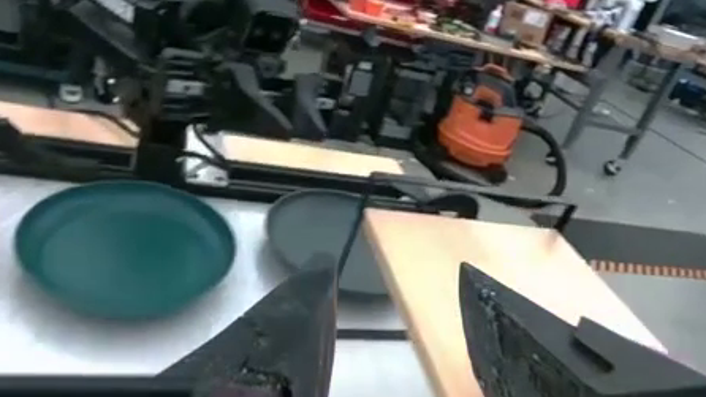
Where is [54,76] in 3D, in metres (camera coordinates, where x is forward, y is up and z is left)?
(2.433, 0.598, 1.465)

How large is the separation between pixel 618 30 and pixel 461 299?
3.58 m

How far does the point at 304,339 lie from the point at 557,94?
153.32 inches

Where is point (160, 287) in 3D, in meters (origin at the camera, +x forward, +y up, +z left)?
(0.461, -0.080, 0.175)

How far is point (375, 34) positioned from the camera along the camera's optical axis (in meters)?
2.86

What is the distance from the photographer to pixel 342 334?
48.5 centimetres

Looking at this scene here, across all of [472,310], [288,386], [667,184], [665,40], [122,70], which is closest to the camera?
[288,386]

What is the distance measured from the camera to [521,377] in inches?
3.01

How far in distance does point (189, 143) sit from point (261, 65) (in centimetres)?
22.7

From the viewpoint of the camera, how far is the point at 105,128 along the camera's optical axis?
0.67m

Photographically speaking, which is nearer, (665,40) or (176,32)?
(176,32)

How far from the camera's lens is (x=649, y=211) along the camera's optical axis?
10.674 feet

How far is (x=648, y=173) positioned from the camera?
12.650 feet

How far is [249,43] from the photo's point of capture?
1.457 ft

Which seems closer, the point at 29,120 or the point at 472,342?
the point at 472,342

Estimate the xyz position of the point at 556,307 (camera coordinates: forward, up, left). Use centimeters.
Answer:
(37.1, -7.8, -14.6)

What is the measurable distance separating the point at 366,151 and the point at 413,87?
18.57 inches

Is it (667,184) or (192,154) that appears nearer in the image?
(192,154)

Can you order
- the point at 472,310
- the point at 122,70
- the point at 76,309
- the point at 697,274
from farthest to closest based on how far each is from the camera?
the point at 697,274 → the point at 122,70 → the point at 76,309 → the point at 472,310

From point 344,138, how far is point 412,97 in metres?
0.47

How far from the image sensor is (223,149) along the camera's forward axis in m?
0.71

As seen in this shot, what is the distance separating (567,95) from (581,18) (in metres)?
0.55

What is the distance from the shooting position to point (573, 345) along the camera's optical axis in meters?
0.07
